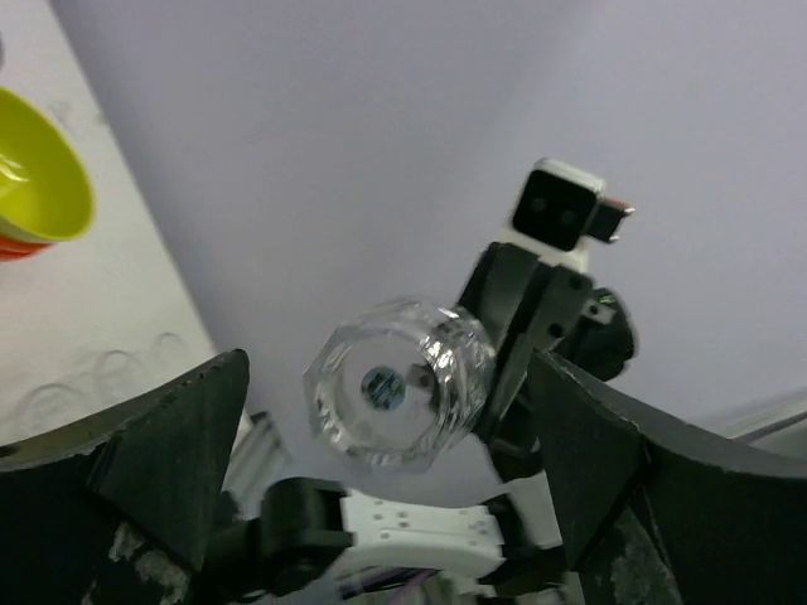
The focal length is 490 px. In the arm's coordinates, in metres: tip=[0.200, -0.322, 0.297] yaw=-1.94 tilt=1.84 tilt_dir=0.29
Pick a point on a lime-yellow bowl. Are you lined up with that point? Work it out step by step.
Lime-yellow bowl: at (46, 194)
Spot straight below the gripper: (384, 387)
Error right in the picture ≈ -0.180 m
Error up in the picture ≈ 0.243 m
Picture right, in the arm's axes = (cos(yaw), sin(yaw)) = (cos(-1.94), sin(-1.94)) = (-0.361, -0.933)
Picture up, in the arm's axes = (-sin(yaw), cos(yaw)) = (0.933, -0.361)
Move = error right · picture right + error up · picture up = -0.180 · (-0.361, -0.933) + 0.243 · (0.933, -0.361) = (0.292, 0.080) m
Goal = tip + move = (0.200, -0.322) + (0.292, 0.080) = (0.492, -0.242) m
Distance to move = √(0.292² + 0.080²) = 0.303 m
Lined up (within 0.02 m)? 0.303 ≥ 0.02, so no
